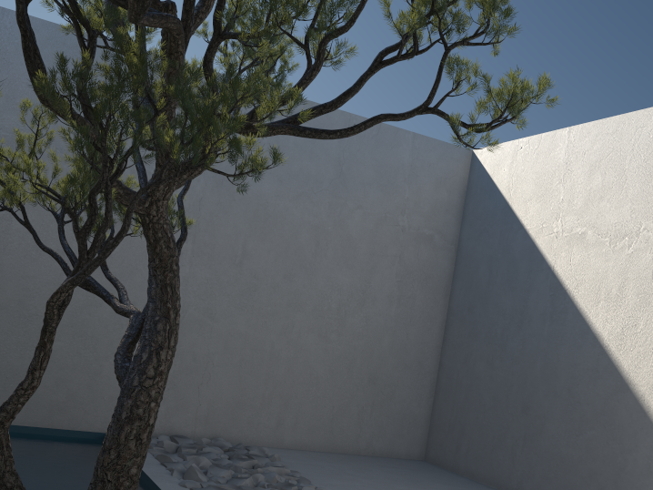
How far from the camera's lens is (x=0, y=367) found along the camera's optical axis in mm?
5504

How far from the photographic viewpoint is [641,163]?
5.25 metres

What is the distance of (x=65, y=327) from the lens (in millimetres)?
5688

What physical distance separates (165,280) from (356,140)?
12.5 feet

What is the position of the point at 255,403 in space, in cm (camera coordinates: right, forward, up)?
(-56, 623, -124)

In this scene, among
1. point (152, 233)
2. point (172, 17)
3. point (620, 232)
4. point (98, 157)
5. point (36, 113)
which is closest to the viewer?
point (172, 17)

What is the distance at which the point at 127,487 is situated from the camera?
287cm

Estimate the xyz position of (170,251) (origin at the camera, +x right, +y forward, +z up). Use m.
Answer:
(-0.59, 3.10, -0.03)

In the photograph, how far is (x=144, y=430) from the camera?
2879 millimetres

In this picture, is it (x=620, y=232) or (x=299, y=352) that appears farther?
(x=299, y=352)

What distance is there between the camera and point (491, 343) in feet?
20.7

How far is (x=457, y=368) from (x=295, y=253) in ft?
5.50

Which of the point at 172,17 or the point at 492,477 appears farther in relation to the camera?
the point at 492,477

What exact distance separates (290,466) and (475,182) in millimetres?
2987

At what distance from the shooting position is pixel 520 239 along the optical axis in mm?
6252

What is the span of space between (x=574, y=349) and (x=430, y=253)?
1808mm

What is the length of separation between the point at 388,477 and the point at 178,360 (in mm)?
1780

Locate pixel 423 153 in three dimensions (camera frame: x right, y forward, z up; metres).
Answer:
(0.83, 6.93, 0.78)

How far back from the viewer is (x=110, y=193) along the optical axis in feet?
8.29

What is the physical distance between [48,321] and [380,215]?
432 cm

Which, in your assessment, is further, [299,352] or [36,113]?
[299,352]

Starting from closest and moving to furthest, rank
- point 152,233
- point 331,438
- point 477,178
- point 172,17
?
point 172,17, point 152,233, point 331,438, point 477,178

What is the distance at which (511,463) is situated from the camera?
5787 mm
